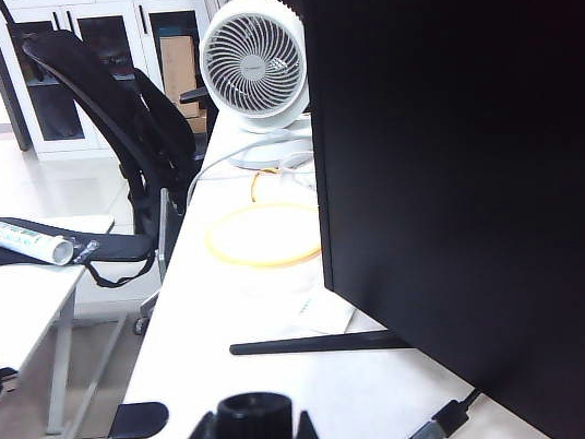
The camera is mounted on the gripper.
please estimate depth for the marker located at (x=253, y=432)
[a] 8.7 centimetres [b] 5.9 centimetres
a

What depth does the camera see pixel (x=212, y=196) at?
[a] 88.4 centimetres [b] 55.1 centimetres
a

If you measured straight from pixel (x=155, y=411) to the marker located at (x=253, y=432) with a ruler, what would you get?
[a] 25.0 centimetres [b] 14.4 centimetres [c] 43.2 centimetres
c

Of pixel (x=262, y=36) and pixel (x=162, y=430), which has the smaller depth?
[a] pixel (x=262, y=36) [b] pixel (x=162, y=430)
b

